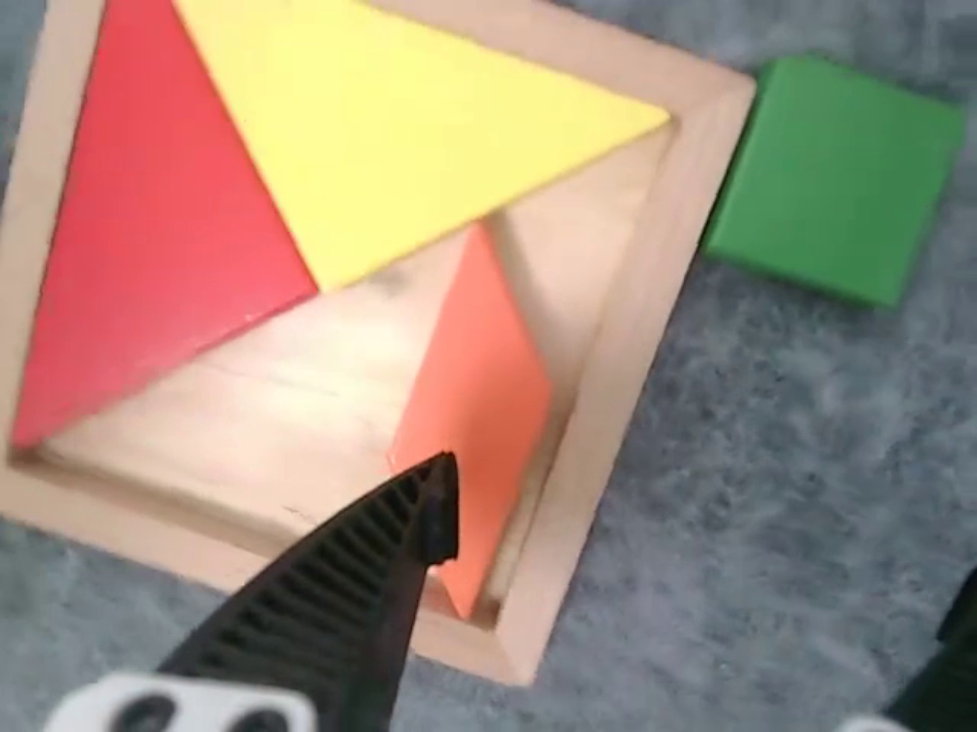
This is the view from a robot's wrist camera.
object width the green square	1.4 inches
